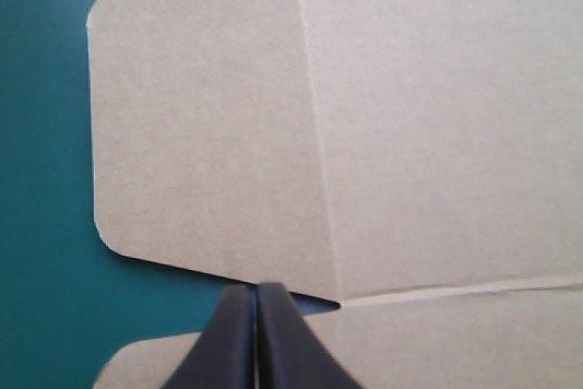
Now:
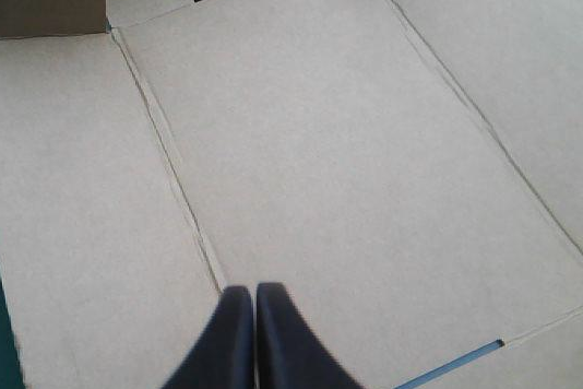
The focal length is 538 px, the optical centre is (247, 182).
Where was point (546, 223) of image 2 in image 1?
out of view
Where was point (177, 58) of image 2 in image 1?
out of view
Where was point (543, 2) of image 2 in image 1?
out of view
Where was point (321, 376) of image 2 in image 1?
on the gripper
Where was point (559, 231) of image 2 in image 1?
out of view
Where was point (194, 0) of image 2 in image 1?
out of view
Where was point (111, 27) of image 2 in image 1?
out of view
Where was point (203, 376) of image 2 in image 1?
on the gripper
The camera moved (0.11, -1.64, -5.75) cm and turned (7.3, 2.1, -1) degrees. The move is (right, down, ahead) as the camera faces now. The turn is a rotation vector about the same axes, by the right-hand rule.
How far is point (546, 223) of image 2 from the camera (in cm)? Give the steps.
Same point in image 1: out of view, so can't triangulate
Estimated depth ≈ 29.2 cm
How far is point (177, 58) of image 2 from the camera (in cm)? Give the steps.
Same point in image 1: out of view, so can't triangulate
Estimated depth ≈ 34.6 cm
